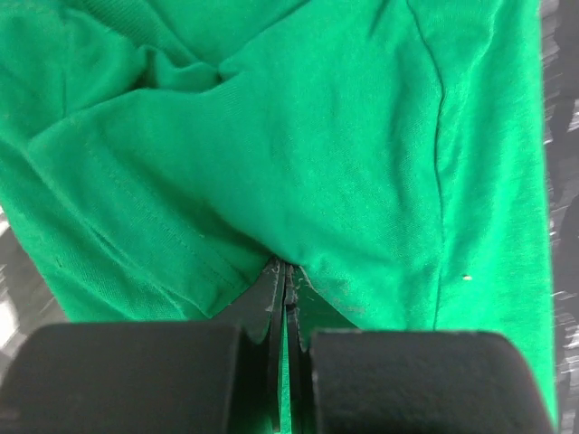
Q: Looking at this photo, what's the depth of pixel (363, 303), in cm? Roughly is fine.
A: 16
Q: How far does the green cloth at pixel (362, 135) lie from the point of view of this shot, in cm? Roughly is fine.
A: 14
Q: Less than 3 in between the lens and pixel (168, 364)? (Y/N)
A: Y
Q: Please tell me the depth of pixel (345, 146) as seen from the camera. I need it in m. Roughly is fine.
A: 0.14
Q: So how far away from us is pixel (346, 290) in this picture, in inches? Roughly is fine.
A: 6
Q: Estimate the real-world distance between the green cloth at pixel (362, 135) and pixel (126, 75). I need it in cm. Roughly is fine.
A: 9
